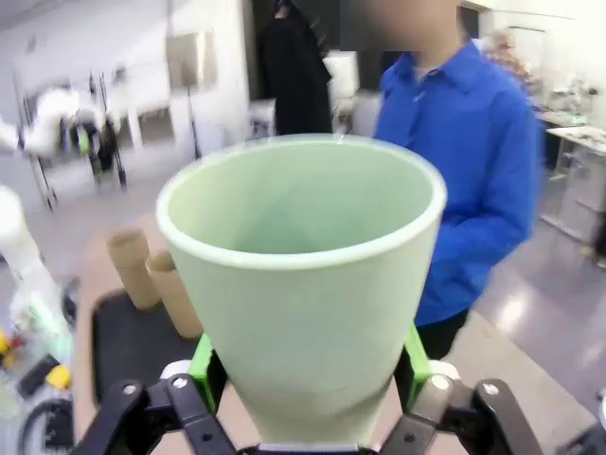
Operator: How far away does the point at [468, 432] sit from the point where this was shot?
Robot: 0.09 m
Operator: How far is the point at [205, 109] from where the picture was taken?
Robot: 4.00 m
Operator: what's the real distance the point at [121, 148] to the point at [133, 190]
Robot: 0.65 m
